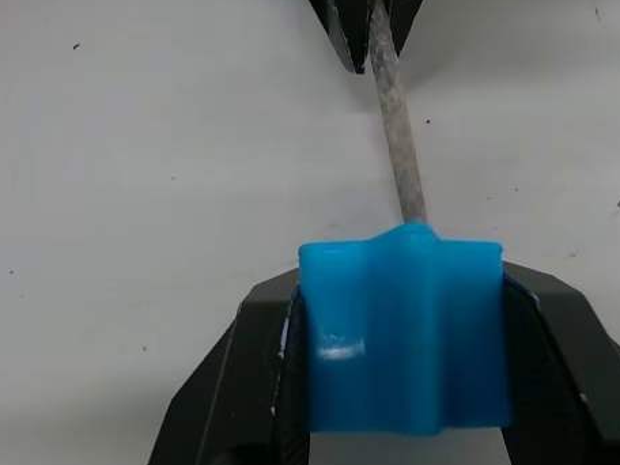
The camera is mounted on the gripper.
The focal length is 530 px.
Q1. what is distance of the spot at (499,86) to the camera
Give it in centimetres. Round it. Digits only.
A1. 11

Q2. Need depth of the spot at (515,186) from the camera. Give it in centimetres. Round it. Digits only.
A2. 11

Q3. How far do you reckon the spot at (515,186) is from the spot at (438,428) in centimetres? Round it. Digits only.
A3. 6

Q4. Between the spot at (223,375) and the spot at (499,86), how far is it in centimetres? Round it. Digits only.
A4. 9

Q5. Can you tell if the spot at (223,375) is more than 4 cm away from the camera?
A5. yes

